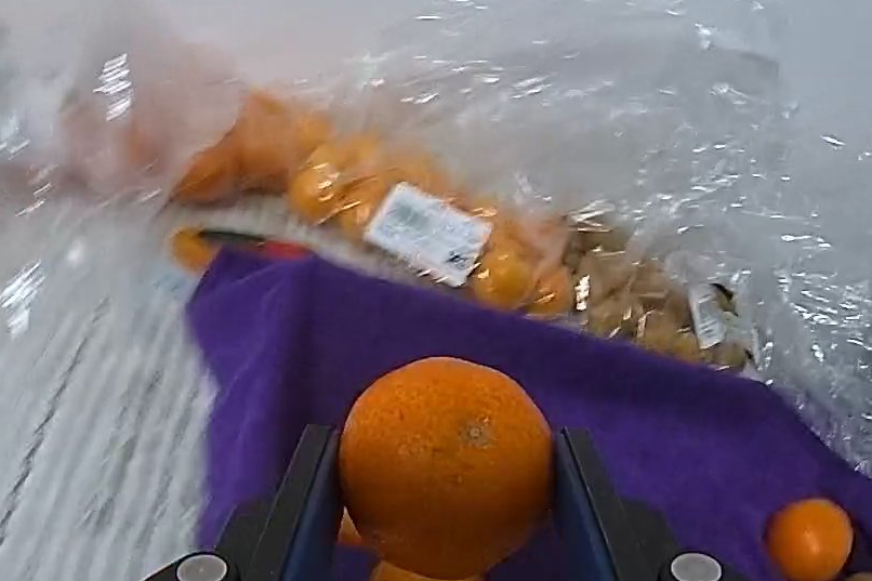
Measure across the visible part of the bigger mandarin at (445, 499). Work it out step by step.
Physical span ≈ 3.9 cm
Edges: (445, 357), (445, 578)
Span in pixels = 578 − 357 = 221 px
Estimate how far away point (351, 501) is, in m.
0.108
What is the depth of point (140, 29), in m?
0.268
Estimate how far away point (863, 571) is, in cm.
27.0
